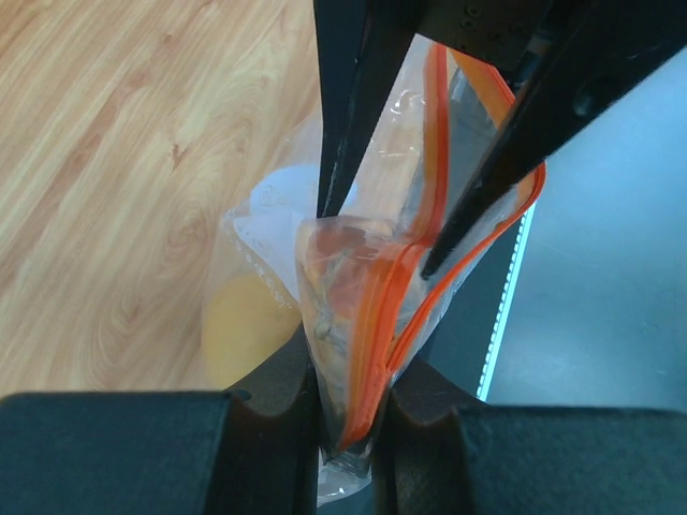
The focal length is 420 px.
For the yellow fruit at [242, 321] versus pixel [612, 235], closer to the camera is the yellow fruit at [242, 321].
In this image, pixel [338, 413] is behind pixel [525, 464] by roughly 6.3 cm.
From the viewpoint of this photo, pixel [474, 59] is 15.2 cm away.
